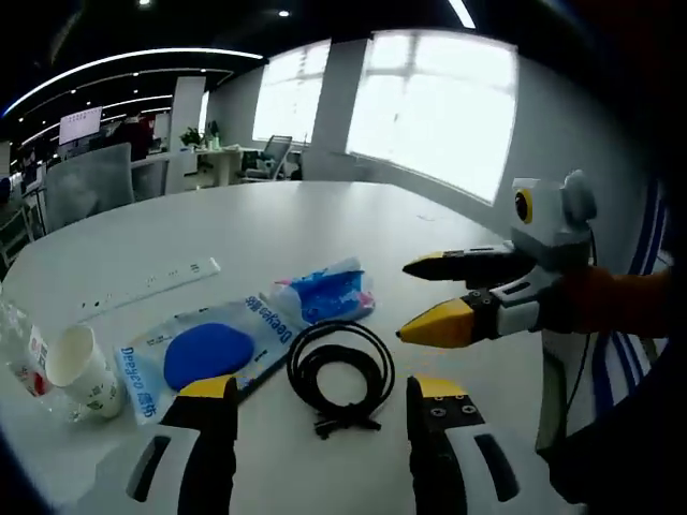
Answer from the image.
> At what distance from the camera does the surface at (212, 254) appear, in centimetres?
Approx. 38.1 centimetres
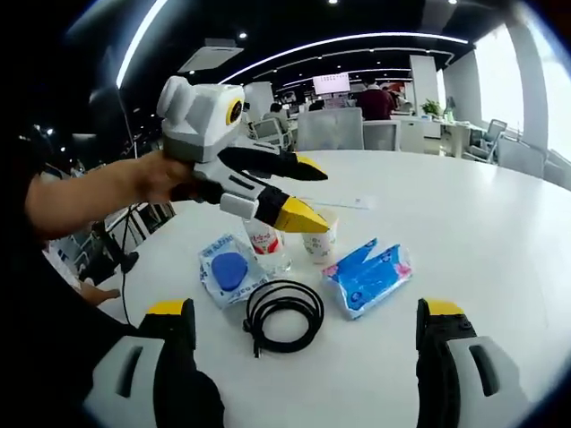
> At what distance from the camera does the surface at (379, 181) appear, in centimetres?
Approx. 60.3 centimetres
